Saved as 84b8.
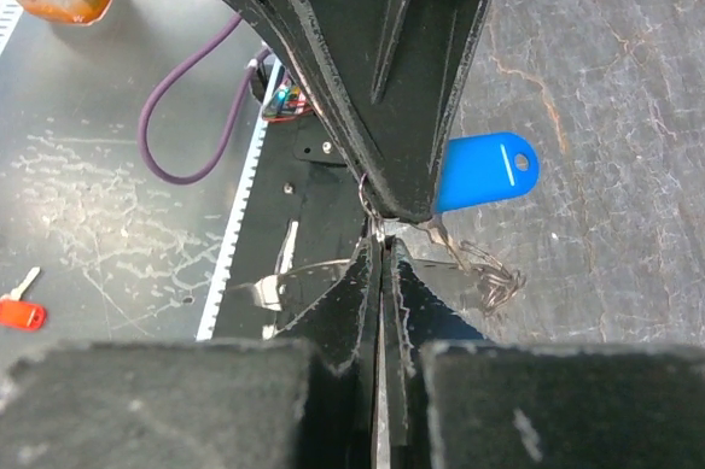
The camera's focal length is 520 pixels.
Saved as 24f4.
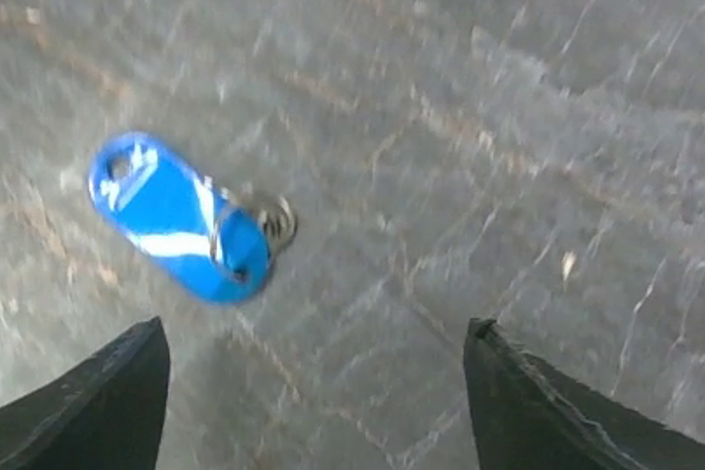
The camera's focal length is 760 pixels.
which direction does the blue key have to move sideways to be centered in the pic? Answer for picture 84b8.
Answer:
Left.
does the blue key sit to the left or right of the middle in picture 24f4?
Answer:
Left.
